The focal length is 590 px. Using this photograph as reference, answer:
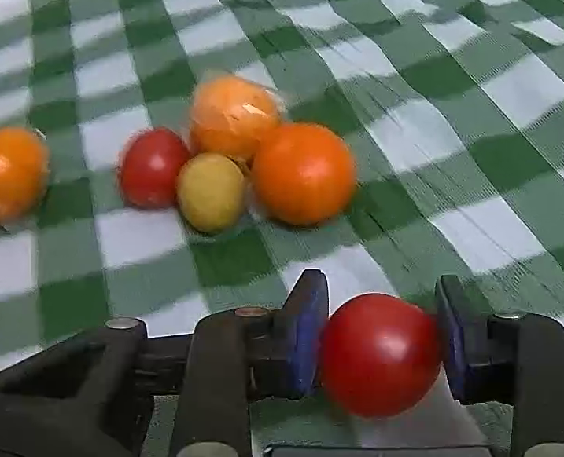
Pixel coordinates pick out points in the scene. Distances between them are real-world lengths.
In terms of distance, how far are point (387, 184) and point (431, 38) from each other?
101 millimetres

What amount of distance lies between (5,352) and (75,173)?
0.090 m

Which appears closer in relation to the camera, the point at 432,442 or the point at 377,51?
the point at 432,442

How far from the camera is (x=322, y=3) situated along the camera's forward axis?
0.314 meters

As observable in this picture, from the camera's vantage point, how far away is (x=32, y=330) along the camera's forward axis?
189mm

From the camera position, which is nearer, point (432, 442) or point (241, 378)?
point (241, 378)

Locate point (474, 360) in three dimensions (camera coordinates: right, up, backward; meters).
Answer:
(0.032, -0.023, -0.095)

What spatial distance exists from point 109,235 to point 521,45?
0.662ft

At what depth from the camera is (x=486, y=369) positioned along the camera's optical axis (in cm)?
9.3

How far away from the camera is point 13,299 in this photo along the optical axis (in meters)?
0.200

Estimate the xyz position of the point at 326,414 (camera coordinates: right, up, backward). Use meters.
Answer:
(0.011, -0.051, -0.157)

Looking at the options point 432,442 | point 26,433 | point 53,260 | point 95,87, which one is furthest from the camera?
point 95,87

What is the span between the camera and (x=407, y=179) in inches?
8.54

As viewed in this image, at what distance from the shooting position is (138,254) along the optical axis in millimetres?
212

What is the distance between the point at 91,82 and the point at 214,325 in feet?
0.744

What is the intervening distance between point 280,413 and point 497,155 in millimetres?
131

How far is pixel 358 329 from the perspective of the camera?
0.124 meters

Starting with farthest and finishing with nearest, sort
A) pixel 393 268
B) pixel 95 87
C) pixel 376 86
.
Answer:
pixel 95 87 → pixel 376 86 → pixel 393 268

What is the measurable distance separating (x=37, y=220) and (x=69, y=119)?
0.063 meters

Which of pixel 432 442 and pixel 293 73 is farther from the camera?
pixel 293 73

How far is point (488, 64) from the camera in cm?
25.2

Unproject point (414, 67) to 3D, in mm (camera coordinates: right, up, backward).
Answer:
(60, 74, -259)

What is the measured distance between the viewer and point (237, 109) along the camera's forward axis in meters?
0.223
